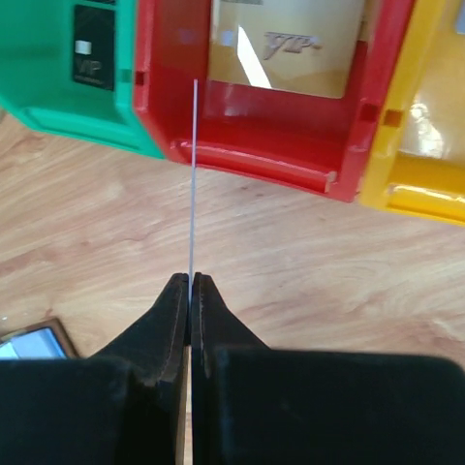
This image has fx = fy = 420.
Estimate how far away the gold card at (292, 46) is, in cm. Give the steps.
Physical size ≈ 8.5 cm
Endpoints: (210, 42), (355, 49)
Size in the image = √((355 - 210)² + (49 - 42)²) = 145 px
Depth = focal length × physical size / size in the image = 420 × 8.5 / 145 = 24.6 cm
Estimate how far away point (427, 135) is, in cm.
23.6
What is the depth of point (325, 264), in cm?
29.1
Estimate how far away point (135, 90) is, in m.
0.21
